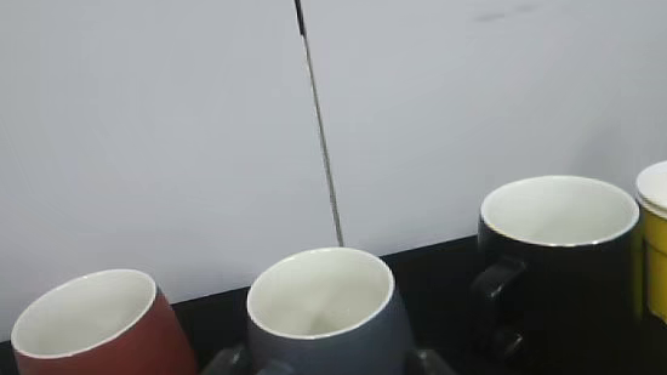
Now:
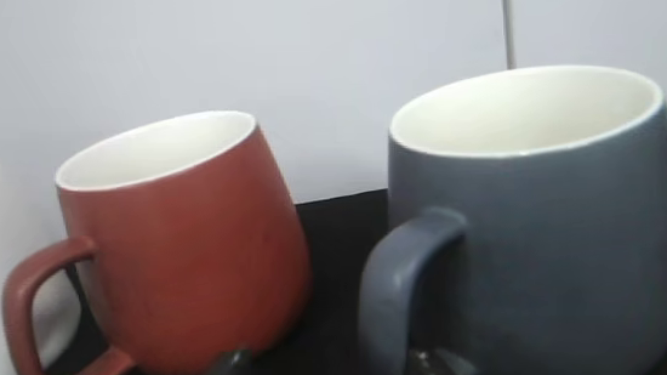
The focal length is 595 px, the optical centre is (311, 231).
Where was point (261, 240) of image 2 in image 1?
[166, 370]
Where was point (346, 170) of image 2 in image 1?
[220, 274]
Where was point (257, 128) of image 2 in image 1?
[158, 290]
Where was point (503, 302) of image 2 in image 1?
out of view
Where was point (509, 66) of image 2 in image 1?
[333, 198]
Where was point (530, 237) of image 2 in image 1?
out of view
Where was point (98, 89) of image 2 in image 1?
[11, 226]
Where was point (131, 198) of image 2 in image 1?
[77, 361]
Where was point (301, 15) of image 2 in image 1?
[178, 168]
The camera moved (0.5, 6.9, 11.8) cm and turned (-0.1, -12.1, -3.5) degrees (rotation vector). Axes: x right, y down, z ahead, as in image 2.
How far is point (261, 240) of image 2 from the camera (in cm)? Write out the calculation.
Same point in image 1: (166, 370)
Lens distortion: small
With the camera's turn undone = (166, 370) rotated by (0.1, 12.1, 3.5) degrees = (287, 360)
Parallax in y = 360 - 240 = 120 px
Pixels from centre = 360 - 231 = 129 px
Depth = (focal length * move down - pixels from centre * move ahead) / parallax = (595 * 6.9 - 129 * 11.8) / 120 = (4105.5 - 1522.2) / 120 = 2583.3 / 120 = 21.5 cm
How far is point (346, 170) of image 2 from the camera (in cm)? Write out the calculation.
Same point in image 1: (220, 274)
Lens distortion: small
With the camera's turn undone = (220, 274) rotated by (0.1, 12.1, 3.5) degrees = (344, 271)
Parallax in y = 271 - 170 = 101 px
Pixels from centre = 271 - 231 = 40 px
Depth = (focal length * move down - pixels from centre * move ahead) / parallax = (595 * 6.9 - 40 * 11.8) / 101 = (4105.5 - 472) / 101 = 3633.5 / 101 = 36.0 cm
